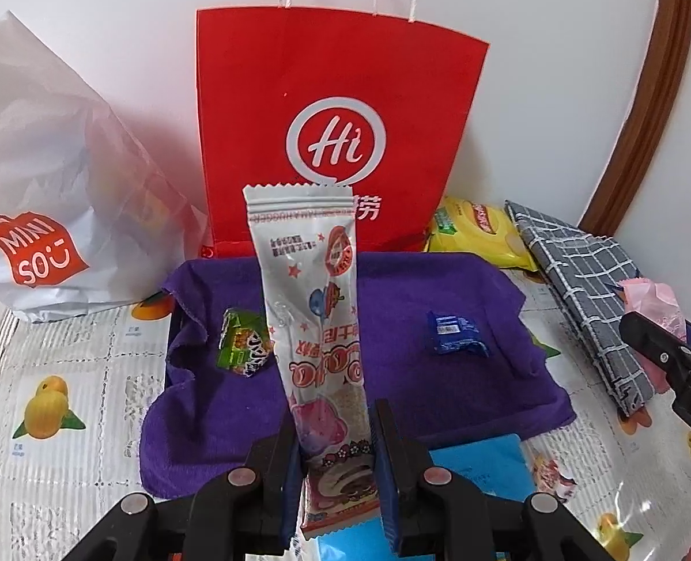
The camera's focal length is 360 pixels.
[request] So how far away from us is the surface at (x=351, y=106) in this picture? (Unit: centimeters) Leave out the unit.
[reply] 26.3
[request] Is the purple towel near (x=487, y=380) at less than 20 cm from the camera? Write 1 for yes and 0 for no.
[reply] 0
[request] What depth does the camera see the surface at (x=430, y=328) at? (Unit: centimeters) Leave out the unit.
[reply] 34.1
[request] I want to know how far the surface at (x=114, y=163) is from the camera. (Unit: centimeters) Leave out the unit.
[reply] 23.5
